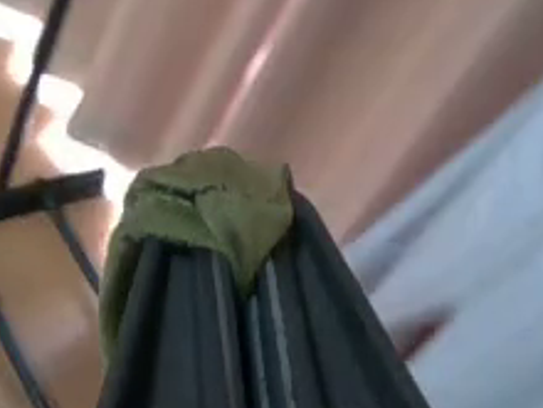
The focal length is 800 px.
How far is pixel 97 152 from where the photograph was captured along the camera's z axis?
45.98 inches

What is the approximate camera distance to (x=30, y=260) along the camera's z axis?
1.077 m

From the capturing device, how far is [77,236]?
3.693 feet

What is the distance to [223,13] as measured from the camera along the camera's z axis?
0.933 m

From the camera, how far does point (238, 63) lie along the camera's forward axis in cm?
97.3

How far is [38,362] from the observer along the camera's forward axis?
0.990m
